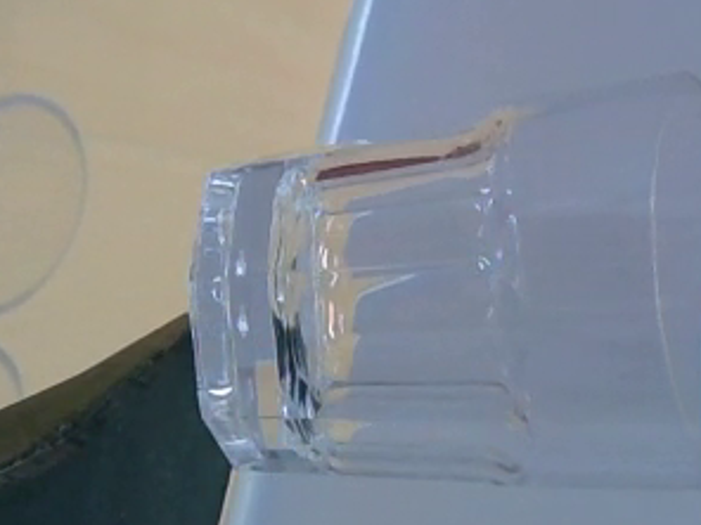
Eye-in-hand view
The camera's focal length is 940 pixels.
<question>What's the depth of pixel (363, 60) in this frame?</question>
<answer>Somewhere near 67.1 cm.</answer>
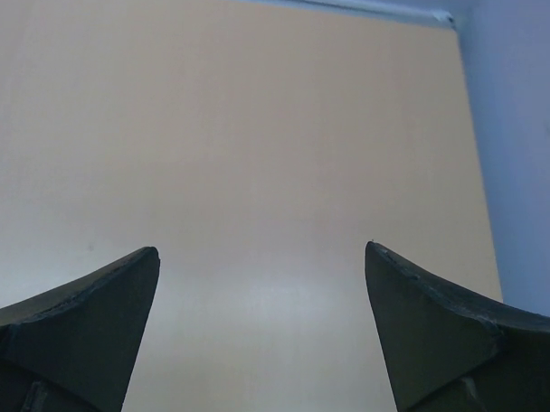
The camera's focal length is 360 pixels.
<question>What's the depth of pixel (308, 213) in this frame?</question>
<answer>Somewhere near 40.8 cm.</answer>
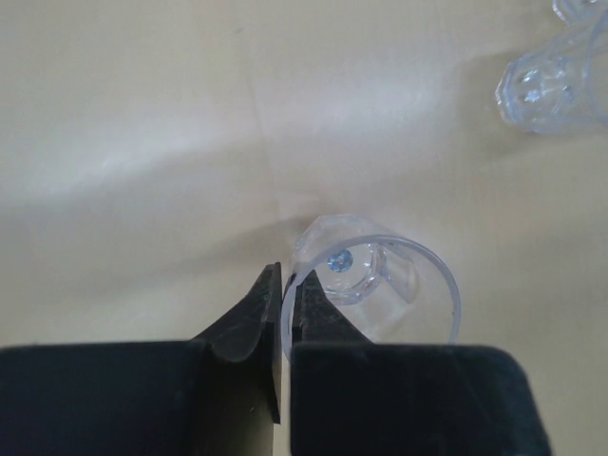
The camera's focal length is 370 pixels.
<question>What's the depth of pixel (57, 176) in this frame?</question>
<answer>Somewhere near 19.7 cm.</answer>
